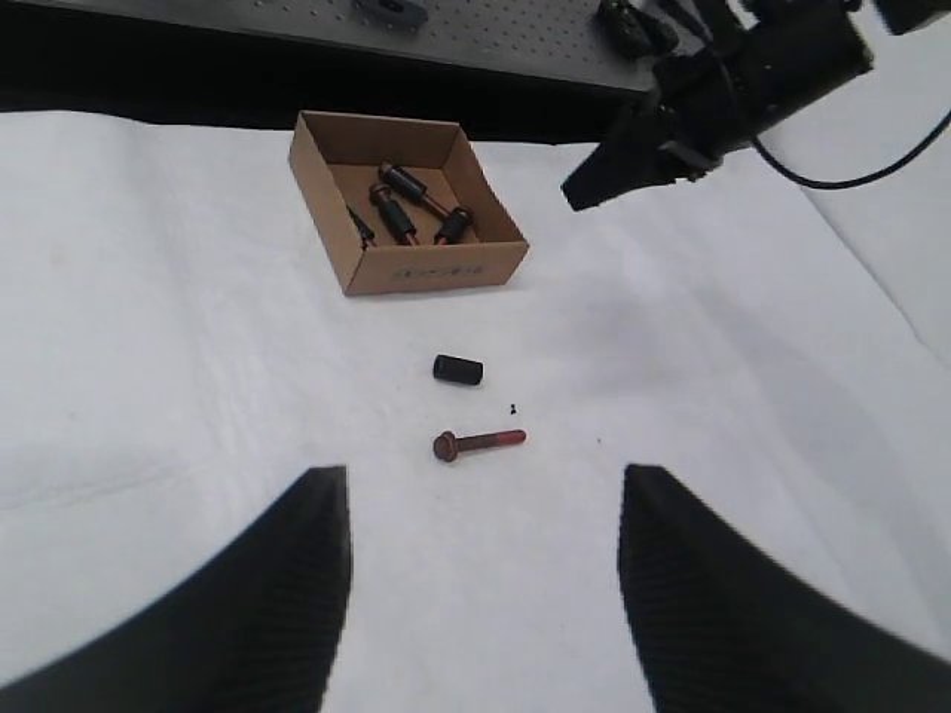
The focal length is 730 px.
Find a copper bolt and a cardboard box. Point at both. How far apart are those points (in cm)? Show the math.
Copper bolt: at (448, 446), depth ≈ 47.7 cm
Cardboard box: at (338, 149), depth ≈ 61.3 cm
Difference in the image plane ≈ 24.5 cm
Depth difference = 61.3 - 47.7 = 13.6 cm
Total distance = √(difference in the image plane² + depth difference²) = √(24.5² + 13.6²) = 28.0 cm
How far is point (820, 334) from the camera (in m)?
0.77
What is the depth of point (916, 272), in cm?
84.2
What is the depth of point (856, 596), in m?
0.56
